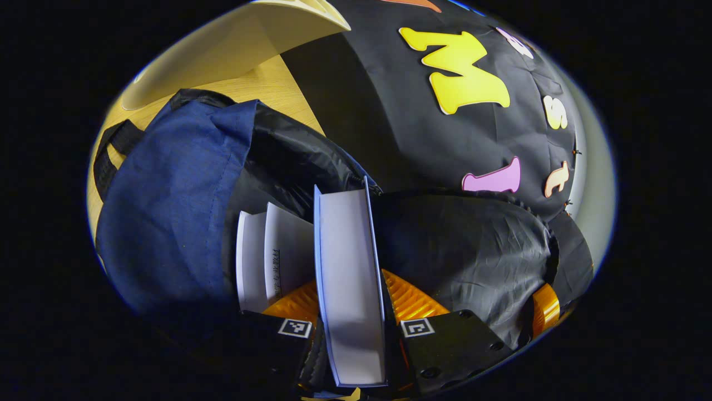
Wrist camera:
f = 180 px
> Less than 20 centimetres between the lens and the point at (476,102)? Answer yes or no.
no
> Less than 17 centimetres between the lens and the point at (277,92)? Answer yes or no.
no
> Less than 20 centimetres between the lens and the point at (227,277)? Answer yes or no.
yes
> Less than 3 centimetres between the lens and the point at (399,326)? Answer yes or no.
no
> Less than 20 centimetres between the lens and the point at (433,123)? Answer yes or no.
no
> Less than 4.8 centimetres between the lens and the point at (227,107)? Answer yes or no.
no
